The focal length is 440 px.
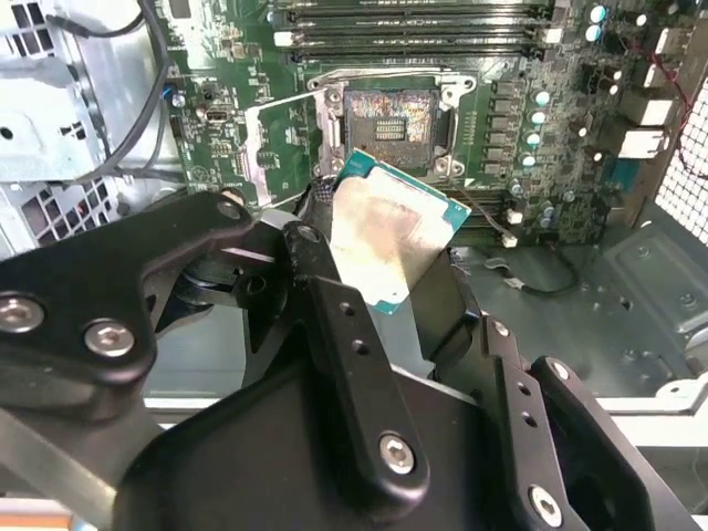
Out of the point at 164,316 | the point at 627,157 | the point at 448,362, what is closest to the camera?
the point at 164,316

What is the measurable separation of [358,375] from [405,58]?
0.774 feet

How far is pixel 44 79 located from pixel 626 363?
0.322 meters

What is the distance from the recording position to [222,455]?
5.7 centimetres

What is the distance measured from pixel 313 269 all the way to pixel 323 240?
1.7cm

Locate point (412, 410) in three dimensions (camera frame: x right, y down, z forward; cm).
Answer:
(1.1, 2.7, 8.0)

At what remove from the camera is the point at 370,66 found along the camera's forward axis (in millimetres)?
262

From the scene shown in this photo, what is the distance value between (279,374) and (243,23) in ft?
0.792

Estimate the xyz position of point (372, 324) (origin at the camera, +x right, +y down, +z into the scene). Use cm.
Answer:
(0.4, 1.2, 8.6)

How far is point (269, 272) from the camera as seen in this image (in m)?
0.108

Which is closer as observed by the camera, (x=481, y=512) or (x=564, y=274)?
(x=481, y=512)

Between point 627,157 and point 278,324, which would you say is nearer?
point 278,324

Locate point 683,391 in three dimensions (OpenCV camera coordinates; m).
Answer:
(0.158, 0.061, 0.207)

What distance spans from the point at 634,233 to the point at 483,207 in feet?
0.313

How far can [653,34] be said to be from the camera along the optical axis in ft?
0.790

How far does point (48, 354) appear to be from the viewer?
0.178 feet

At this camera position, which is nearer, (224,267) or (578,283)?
(224,267)

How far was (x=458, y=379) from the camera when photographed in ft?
0.355

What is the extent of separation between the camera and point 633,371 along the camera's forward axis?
9.06 inches

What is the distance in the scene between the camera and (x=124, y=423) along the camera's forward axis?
0.060 metres

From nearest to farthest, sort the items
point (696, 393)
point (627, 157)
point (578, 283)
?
point (696, 393), point (627, 157), point (578, 283)

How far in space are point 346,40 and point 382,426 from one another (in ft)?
0.800

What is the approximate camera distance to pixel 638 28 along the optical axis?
0.243 meters
